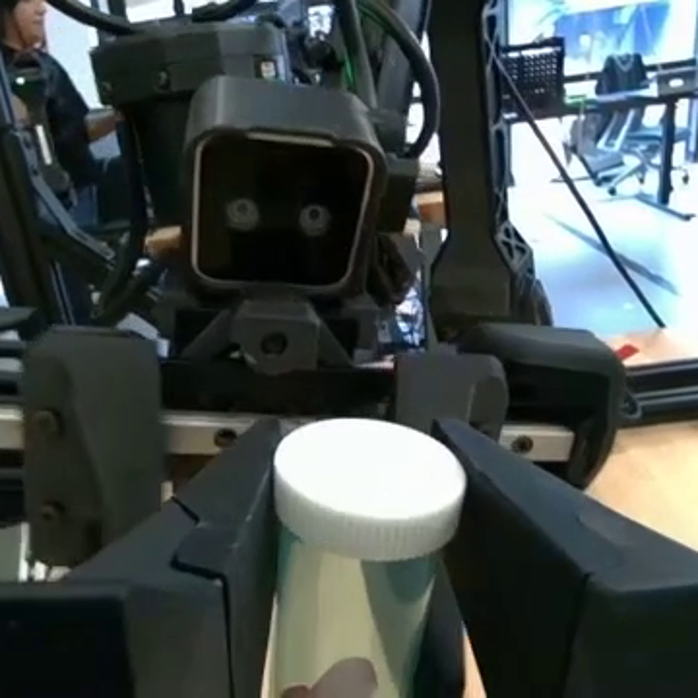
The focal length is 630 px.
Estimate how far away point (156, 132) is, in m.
0.208
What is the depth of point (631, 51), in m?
4.174
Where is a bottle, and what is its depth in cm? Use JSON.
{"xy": [369, 481], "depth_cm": 8.3}
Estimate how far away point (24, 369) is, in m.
0.130
